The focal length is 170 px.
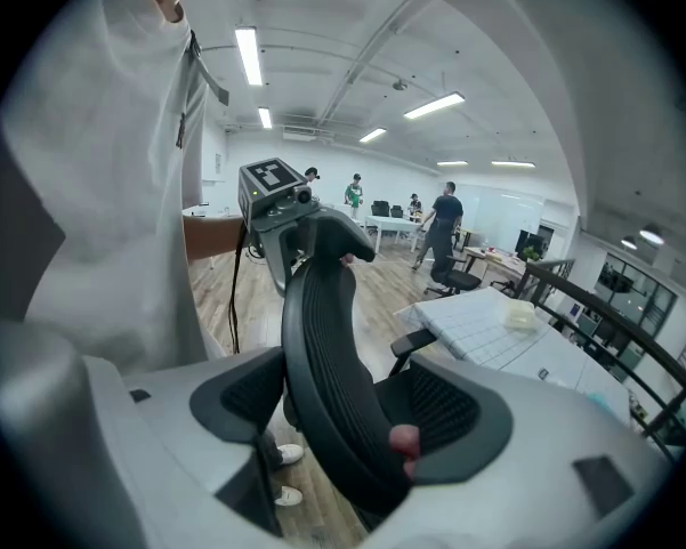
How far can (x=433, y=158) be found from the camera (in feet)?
19.991

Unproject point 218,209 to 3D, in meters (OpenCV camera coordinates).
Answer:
(-4.187, -2.143, 4.851)

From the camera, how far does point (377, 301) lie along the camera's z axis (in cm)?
249.9

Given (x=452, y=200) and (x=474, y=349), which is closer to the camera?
(x=474, y=349)

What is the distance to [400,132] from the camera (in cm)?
509.3

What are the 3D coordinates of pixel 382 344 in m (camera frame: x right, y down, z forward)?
(0.430, 0.758, 1.781)

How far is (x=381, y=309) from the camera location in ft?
7.636

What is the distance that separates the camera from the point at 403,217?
22.160ft

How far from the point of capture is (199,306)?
1.882 metres

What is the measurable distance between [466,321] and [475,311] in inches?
6.86

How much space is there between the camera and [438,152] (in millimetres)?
6090

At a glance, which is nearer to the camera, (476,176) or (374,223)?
(374,223)

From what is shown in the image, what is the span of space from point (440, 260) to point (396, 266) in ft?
4.914

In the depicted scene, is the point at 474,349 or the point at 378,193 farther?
the point at 378,193

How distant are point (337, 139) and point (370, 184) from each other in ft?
6.799

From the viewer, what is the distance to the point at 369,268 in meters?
3.519

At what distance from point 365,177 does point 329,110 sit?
275.7 cm
